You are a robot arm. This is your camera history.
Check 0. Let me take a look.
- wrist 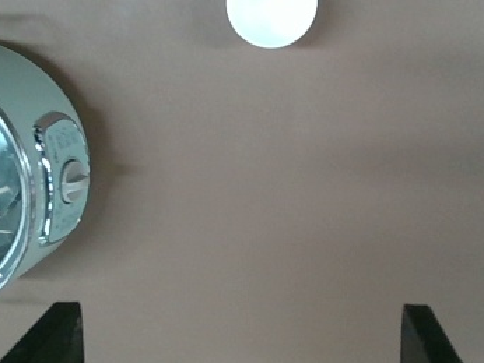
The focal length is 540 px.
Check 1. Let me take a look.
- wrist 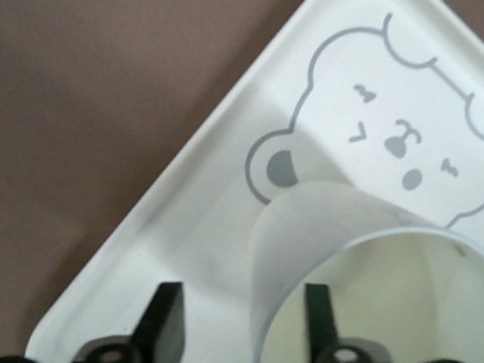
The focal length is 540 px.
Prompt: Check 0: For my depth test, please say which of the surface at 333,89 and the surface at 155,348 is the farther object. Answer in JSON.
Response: {"value": "surface at 155,348"}

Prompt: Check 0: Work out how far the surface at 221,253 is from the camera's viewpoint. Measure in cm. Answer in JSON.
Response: {"value_cm": 60.4}

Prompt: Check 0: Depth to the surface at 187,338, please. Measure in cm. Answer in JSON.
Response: {"value_cm": 63.7}

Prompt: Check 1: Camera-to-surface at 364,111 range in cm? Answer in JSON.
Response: {"value_cm": 21.1}

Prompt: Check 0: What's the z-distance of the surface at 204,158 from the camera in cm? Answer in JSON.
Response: {"value_cm": 57.7}

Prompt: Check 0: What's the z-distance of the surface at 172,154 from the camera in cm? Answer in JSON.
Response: {"value_cm": 58.0}

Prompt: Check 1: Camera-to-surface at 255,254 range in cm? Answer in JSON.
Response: {"value_cm": 20.3}

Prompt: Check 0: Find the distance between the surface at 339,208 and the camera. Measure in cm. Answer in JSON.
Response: {"value_cm": 57.5}

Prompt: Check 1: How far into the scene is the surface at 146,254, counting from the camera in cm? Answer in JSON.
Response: {"value_cm": 21.4}

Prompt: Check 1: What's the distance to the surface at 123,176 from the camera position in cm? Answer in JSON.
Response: {"value_cm": 21.0}

